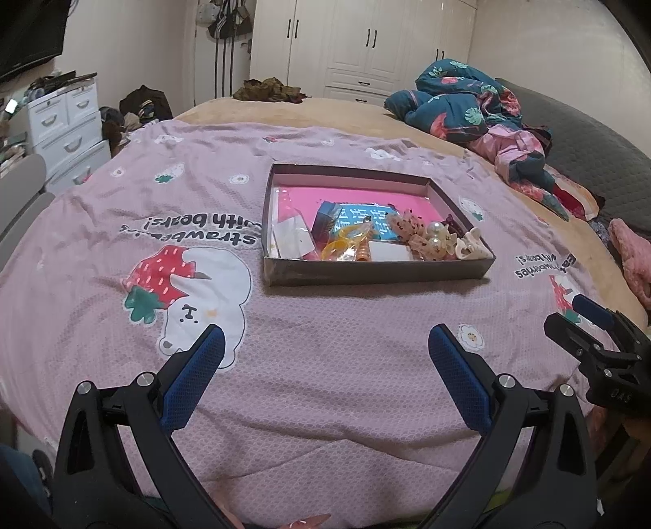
In camera coordinates, the point at (109,280) has a depth of 20.9cm.
Looking at the point at (336,90) and the pink quilt at (326,387), the one further back is the point at (336,90).
Out of the point at (348,330) and the point at (397,117), closest to the camera is the point at (348,330).
The depth of the point at (495,154) is 85.6cm.
Relative to the camera, the point at (325,305) sits at a depth of 24.1cm.
From the lens, the point at (202,99) is about 250.3cm away.
